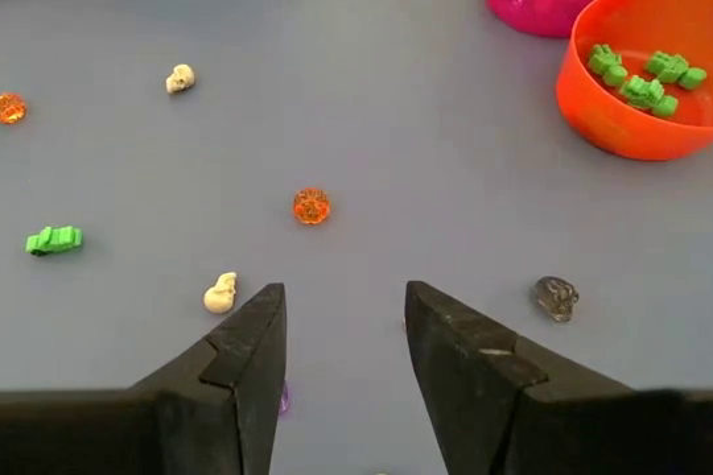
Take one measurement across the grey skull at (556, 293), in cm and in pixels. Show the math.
True size ≈ 2.0 cm
Opposite edges: (545, 312), (565, 281)
Size in pixels = sqrt((565 - 545)^2 + (312 - 281)^2) = 37 px
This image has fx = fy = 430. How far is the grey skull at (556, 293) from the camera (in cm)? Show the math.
Depth = focal length * true size / size in pixels = 430 * 2.0 / 37 = 23.2 cm
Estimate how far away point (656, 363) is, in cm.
21.9
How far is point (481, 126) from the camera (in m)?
0.29
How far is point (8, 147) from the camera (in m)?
0.31
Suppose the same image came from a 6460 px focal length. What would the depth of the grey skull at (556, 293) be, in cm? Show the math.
Depth = focal length * true size / size in pixels = 6460 * 2.0 / 37 = 349.2 cm
